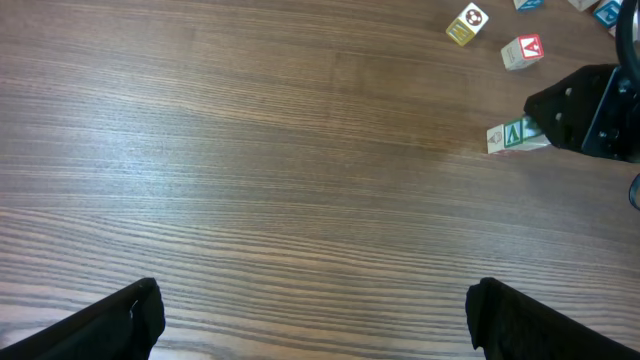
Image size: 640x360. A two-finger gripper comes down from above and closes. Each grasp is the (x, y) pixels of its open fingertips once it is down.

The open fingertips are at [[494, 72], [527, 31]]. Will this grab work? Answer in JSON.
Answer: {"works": true}

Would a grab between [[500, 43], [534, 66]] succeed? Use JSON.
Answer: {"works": true}

